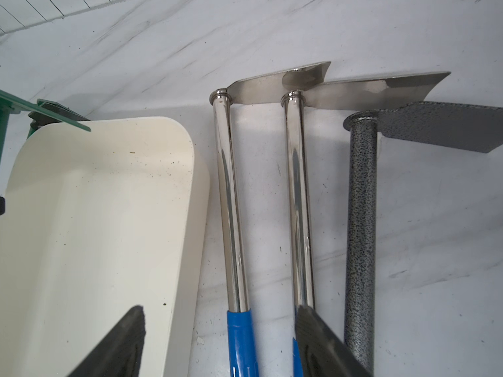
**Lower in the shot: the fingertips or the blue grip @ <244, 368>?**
The blue grip @ <244, 368> is lower in the shot.

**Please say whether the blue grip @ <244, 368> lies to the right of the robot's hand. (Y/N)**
Y

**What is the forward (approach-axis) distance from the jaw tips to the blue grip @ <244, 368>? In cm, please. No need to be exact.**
The along-axis distance from the fingertips to the blue grip @ <244, 368> works out to 6 cm.

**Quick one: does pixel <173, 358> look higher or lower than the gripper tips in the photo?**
Pixel <173, 358> is lower in the photo.

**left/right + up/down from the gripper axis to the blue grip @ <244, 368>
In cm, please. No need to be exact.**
To center the blue grip @ <244, 368> on the tool axis, the gripper moves 2 cm to the right and 14 cm down.

